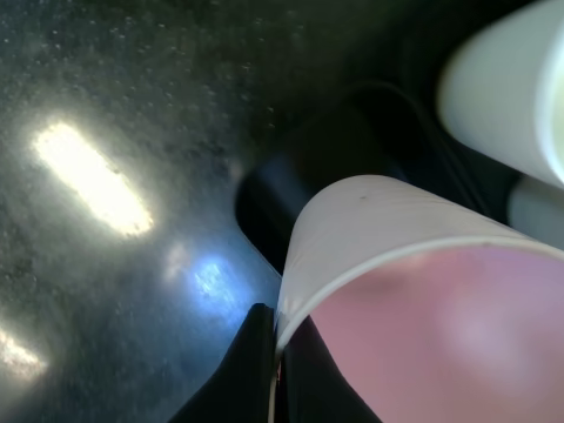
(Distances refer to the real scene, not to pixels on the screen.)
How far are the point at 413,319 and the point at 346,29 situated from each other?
0.455 feet

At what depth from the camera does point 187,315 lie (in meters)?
0.208

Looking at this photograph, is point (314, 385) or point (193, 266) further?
point (193, 266)

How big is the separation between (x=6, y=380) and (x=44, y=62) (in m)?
0.171

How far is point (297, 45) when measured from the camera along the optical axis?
0.612ft

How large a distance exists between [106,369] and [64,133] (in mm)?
131

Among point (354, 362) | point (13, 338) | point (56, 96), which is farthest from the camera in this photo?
point (13, 338)

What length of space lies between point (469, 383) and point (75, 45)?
0.665ft

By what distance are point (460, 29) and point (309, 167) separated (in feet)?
0.337

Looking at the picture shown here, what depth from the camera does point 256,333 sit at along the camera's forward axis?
81 mm

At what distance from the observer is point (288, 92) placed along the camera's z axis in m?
0.191

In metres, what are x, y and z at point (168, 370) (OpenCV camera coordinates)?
(-0.065, 0.091, 0.214)

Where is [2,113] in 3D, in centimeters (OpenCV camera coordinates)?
(-13.2, -4.6, 17.0)

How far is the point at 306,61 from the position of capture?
0.621 ft

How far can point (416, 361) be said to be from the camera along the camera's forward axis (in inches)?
4.84

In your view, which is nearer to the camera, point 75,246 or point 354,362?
point 354,362

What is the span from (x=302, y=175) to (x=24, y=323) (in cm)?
16.8

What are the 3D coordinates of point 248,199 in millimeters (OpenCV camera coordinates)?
(-18, -6, 199)

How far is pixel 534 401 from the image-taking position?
10.6cm

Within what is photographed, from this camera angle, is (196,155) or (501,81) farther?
(196,155)

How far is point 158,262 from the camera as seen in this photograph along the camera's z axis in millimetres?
200

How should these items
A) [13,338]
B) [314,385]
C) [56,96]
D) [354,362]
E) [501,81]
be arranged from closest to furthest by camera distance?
1. [314,385]
2. [354,362]
3. [501,81]
4. [56,96]
5. [13,338]

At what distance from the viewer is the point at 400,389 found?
11.9 cm
